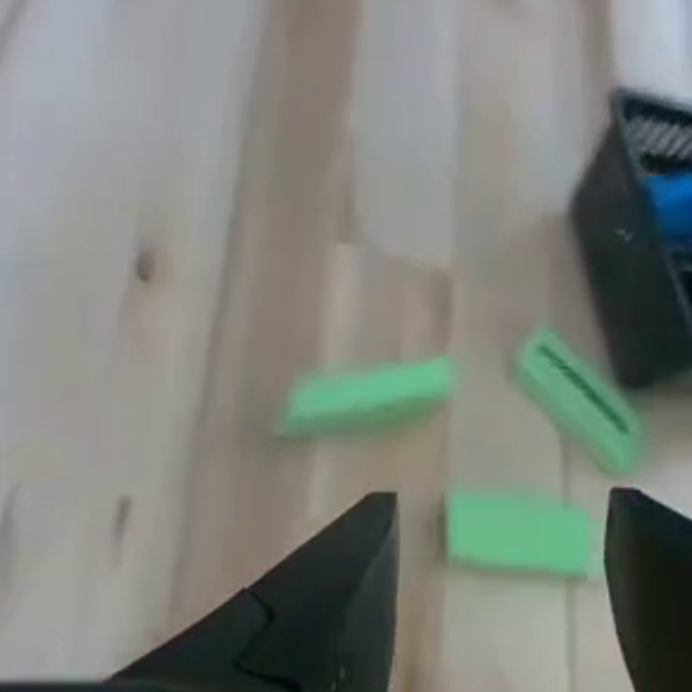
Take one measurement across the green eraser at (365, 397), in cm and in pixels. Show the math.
Real span ~ 5.6 cm
Opposite edges: (285, 410), (452, 385)
Span in pixels = sqrt((452 - 285)**2 + (410 - 385)**2) = 169 px
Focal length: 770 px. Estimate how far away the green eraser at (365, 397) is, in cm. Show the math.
Distance = focal length * real span / span in pixels = 770 * 5.6 / 169 = 25.5 cm
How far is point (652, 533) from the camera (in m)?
0.089
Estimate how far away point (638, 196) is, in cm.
26.6
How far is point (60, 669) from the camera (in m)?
0.184
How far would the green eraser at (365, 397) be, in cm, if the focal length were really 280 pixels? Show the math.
Distance = focal length * real span / span in pixels = 280 * 5.6 / 169 = 9.3 cm
